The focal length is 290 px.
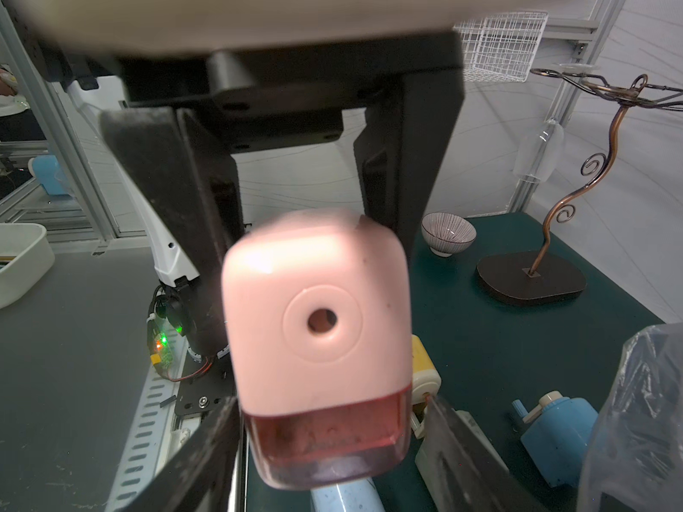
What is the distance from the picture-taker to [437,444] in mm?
87

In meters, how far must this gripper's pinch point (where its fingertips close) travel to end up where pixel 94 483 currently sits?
0.373

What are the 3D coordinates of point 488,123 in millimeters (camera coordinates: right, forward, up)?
(325, 653, 276)

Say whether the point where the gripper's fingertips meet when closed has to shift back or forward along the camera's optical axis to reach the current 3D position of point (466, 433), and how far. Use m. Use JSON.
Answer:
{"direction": "back", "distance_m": 0.017}

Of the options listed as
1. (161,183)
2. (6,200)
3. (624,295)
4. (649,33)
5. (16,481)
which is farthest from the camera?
(6,200)

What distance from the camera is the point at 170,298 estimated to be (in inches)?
13.22

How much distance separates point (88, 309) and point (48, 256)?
15.4cm

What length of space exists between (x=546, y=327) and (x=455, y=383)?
0.227 m

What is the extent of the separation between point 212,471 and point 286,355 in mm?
34

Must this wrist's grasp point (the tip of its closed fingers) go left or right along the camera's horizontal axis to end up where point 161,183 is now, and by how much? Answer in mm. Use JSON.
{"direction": "left", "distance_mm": 45}

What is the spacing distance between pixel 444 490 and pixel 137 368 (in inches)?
17.87

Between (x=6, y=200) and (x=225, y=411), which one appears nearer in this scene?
(x=225, y=411)

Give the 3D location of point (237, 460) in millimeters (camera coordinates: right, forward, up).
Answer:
(-119, 330, -219)

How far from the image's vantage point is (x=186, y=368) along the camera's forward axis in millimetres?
398

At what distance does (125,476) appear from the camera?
307mm

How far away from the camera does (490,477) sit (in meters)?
0.066

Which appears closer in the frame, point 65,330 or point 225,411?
point 225,411

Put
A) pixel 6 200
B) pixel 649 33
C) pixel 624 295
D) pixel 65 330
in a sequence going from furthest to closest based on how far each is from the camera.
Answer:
1. pixel 6 200
2. pixel 624 295
3. pixel 649 33
4. pixel 65 330

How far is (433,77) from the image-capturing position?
77mm

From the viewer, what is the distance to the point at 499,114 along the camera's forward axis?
2.118ft

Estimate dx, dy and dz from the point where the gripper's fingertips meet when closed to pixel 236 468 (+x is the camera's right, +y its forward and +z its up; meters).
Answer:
(-0.116, 0.228, -0.175)

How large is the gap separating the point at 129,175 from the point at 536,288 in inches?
26.32

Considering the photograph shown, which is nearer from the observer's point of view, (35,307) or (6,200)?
(35,307)

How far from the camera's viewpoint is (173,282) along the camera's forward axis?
31.7cm

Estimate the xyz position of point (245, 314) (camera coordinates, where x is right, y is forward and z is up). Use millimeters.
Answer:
(-25, 75, -14)

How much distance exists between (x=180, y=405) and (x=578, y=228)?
84.5 cm

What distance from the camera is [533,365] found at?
0.471 m
